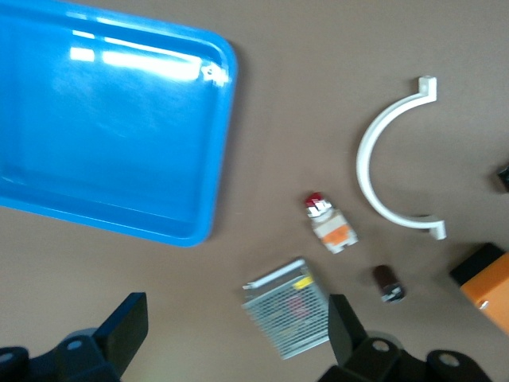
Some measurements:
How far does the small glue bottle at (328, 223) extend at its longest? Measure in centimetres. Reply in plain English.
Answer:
The object referred to as the small glue bottle at (328, 223) is roughly 8.2 cm long.
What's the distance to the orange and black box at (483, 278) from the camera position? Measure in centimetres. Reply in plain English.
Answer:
The orange and black box at (483, 278) appears at a camera distance of 38.2 cm.
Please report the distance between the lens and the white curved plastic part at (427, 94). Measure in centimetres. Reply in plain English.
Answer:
The range from the camera to the white curved plastic part at (427, 94) is 34.0 cm.
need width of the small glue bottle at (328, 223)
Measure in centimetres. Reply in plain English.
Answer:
Side to side, the width of the small glue bottle at (328, 223) is about 4.1 cm.
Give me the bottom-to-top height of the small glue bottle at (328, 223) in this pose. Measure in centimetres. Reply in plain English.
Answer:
The small glue bottle at (328, 223) rises 3.0 cm from the table.
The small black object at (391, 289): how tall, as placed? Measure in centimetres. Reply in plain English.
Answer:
The small black object at (391, 289) rises 5.0 cm from the table.
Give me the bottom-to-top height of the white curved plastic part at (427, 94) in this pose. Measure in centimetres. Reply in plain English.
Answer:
The white curved plastic part at (427, 94) rises 2.6 cm from the table.
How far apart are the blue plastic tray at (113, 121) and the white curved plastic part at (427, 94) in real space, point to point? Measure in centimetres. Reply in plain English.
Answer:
The distance from the blue plastic tray at (113, 121) to the white curved plastic part at (427, 94) is 38.0 cm.
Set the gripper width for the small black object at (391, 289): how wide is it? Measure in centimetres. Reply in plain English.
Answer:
The span of the small black object at (391, 289) from edge to edge is 2.7 cm.
